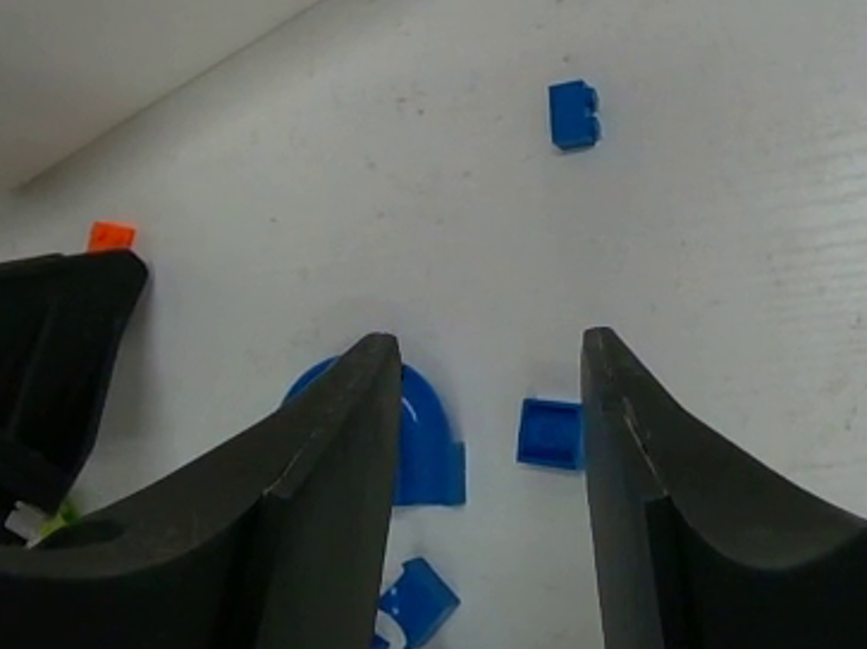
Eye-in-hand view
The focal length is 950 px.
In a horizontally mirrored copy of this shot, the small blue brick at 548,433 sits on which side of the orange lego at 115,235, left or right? left
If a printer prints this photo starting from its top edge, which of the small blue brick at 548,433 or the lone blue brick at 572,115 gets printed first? the lone blue brick
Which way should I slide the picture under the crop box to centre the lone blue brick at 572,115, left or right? left
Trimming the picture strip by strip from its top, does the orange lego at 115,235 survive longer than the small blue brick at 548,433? no
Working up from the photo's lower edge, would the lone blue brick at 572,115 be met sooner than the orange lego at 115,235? no
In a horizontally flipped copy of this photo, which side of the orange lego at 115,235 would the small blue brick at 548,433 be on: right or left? left
